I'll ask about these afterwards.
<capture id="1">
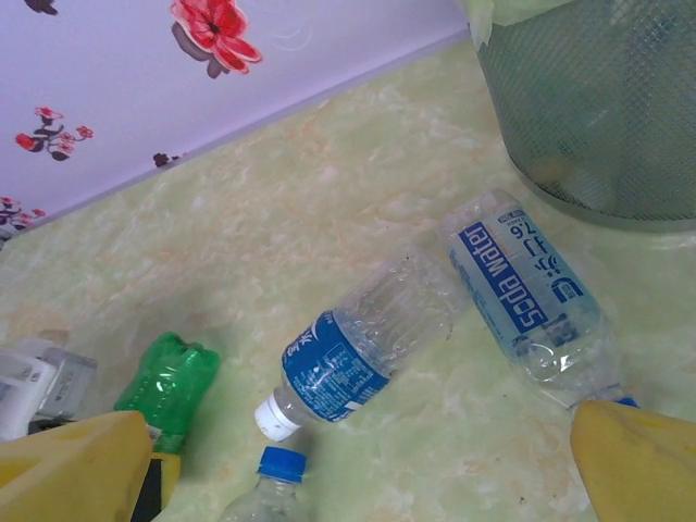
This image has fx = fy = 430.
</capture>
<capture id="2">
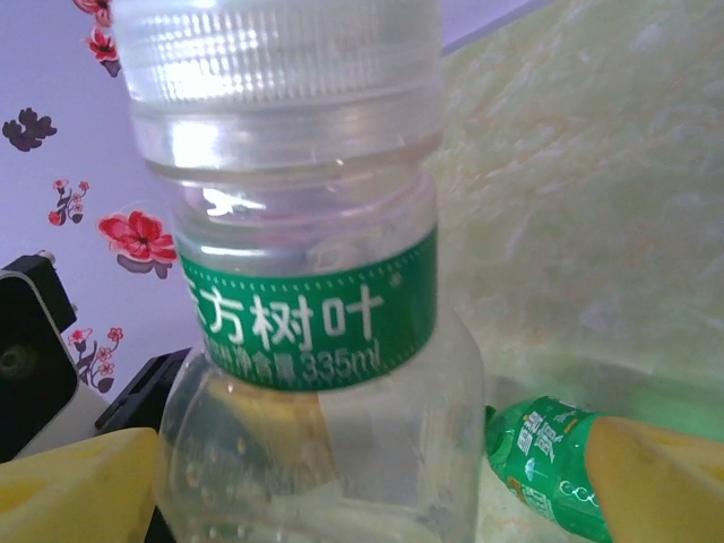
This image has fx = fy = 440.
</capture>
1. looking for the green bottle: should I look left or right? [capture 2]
right
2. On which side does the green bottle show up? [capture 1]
left
